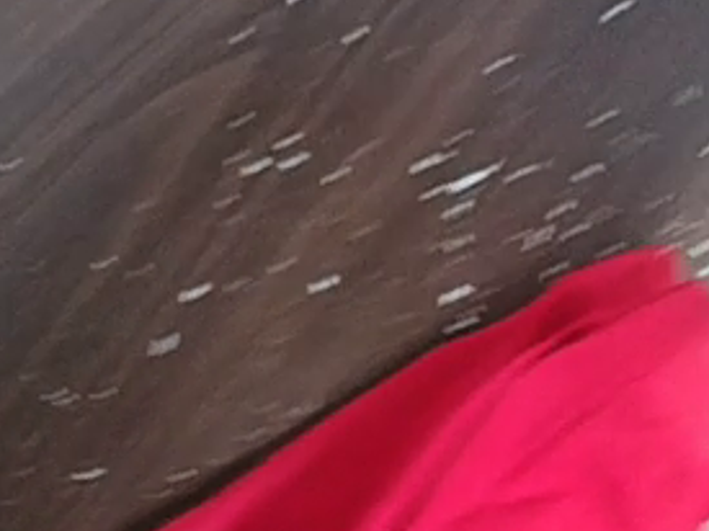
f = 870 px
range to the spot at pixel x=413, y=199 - 28.6 centimetres
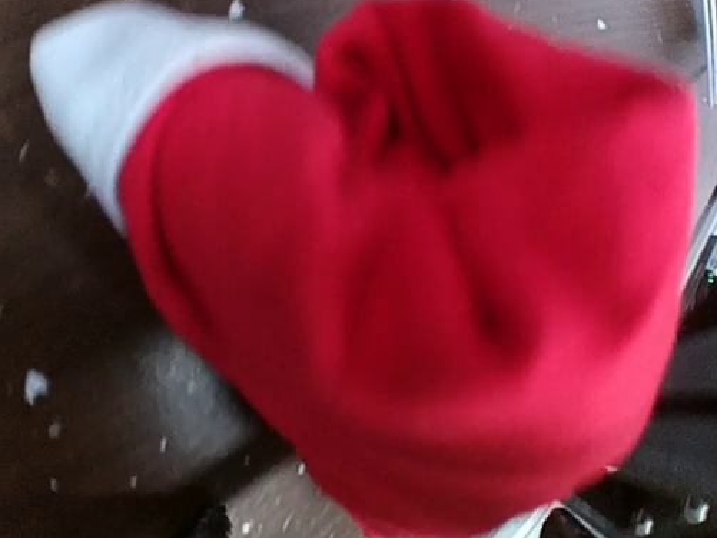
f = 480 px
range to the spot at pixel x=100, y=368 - 7.3 centimetres
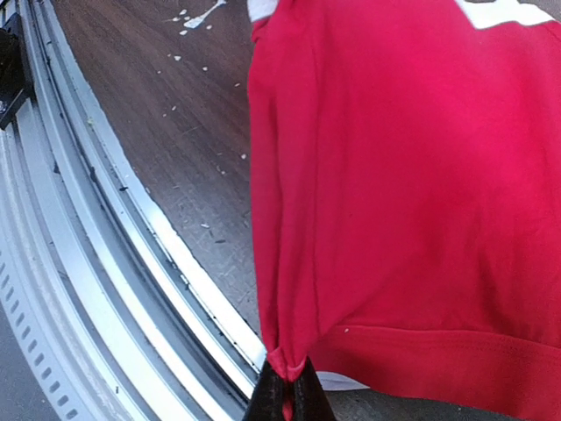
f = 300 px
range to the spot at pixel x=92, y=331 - 13.9 centimetres
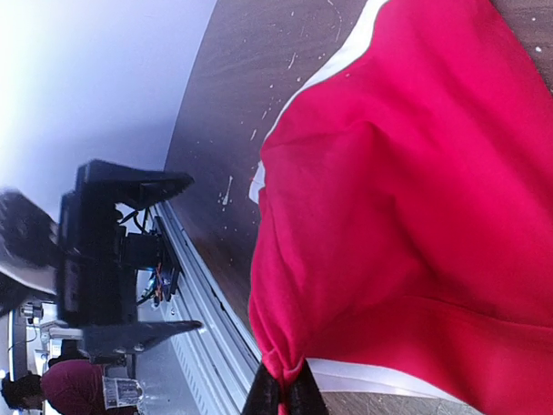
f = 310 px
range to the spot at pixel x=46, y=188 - 52.8 centimetres
